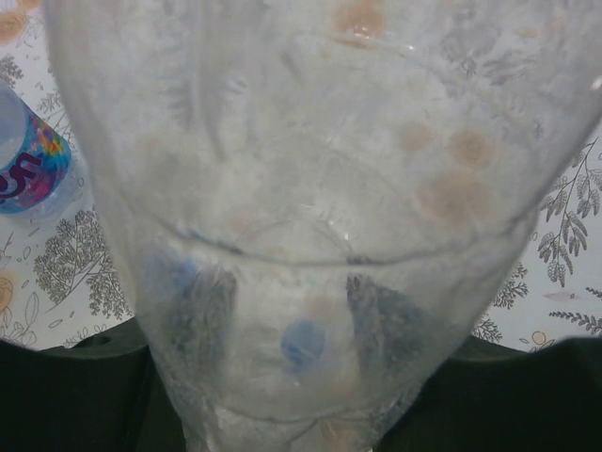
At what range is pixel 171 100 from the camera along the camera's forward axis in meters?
0.281

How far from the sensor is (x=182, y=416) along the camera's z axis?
0.084 metres

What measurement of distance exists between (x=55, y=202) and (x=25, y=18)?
209mm

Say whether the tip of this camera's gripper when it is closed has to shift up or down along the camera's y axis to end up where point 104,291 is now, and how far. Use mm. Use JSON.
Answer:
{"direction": "down", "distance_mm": 22}

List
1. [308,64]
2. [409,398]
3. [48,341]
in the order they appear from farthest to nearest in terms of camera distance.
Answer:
[308,64] > [48,341] > [409,398]

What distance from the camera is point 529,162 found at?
9.65 inches

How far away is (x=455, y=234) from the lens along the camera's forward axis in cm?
23.1

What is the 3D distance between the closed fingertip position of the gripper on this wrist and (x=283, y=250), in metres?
0.082

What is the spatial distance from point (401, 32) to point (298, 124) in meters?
0.118

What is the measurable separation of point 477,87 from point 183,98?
219 millimetres

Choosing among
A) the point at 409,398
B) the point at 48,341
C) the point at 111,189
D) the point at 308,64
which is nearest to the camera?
the point at 409,398

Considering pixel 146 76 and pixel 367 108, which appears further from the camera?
pixel 146 76

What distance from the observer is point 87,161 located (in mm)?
271

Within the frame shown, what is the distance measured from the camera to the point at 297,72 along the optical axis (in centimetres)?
28.4

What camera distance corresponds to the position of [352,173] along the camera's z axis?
9.86 inches

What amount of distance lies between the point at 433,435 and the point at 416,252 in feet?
0.574

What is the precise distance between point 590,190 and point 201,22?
1.035 feet

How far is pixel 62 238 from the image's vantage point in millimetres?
250

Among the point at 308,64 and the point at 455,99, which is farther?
the point at 308,64

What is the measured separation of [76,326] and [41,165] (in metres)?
0.100

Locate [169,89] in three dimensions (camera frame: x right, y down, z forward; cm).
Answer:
(-9.6, -10.8, 28.4)

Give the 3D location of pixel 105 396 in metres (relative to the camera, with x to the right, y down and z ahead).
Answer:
(-0.027, 0.024, 0.052)

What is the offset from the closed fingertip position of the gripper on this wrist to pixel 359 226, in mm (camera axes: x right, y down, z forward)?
(44, -20, 87)

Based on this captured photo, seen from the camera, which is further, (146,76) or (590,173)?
(146,76)

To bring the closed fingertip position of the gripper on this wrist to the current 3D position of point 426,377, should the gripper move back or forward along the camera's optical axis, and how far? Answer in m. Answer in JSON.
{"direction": "back", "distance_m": 0.088}

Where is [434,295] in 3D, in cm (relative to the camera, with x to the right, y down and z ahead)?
(8.7, 4.1, 22.8)

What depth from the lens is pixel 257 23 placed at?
0.995 ft
